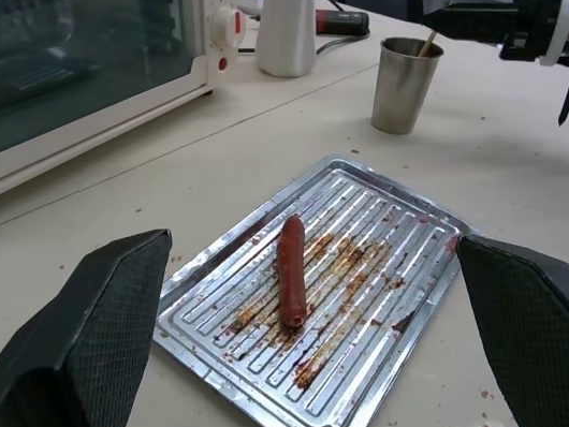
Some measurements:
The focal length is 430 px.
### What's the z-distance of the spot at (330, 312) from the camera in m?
~0.261 meters

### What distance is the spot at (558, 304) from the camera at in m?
~0.068 meters

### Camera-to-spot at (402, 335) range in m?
~0.250 meters

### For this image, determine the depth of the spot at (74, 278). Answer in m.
~0.072 meters

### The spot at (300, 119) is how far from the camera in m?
~0.473 meters

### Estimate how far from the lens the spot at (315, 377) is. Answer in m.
~0.225 meters

